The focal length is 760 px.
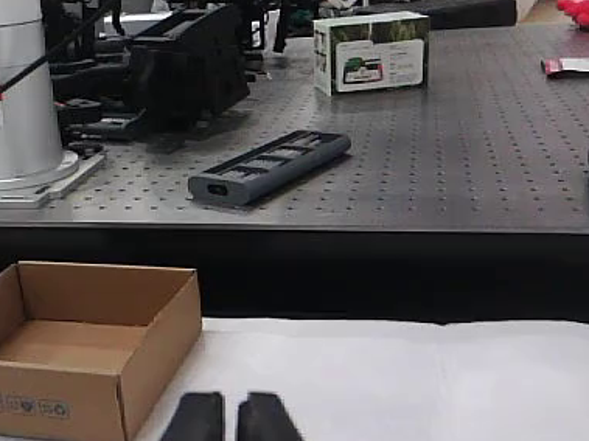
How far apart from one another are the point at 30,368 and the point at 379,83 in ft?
2.652

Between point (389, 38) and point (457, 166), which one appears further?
point (389, 38)

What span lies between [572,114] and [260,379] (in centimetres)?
61.8

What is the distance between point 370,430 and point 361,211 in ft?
0.785

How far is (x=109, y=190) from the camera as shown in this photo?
734 mm

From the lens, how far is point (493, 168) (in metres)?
0.760

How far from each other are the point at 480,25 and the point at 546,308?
1390 millimetres

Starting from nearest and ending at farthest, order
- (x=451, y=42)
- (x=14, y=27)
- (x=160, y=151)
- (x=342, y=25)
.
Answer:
(x=14, y=27), (x=160, y=151), (x=342, y=25), (x=451, y=42)

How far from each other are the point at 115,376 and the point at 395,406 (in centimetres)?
17.0

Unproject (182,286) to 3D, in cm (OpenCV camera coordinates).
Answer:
(-8.2, 4.8, 55.4)

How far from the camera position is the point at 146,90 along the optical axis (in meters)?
0.918

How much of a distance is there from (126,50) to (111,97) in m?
0.059

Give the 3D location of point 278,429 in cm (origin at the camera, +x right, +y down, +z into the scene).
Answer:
(-0.2, 3.1, 11.1)

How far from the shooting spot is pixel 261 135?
36.52 inches

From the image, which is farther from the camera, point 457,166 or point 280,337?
point 457,166

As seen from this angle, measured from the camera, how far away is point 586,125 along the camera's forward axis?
90.1cm

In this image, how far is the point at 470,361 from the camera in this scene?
1.690 feet

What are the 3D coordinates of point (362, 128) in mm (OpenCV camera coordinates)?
(82, -112, 943)

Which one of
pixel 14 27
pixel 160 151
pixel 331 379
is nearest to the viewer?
pixel 331 379

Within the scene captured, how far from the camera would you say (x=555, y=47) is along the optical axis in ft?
4.741

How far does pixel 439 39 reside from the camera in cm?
166.1

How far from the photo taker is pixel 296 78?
1.273 metres

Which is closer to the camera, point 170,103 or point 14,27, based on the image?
point 14,27
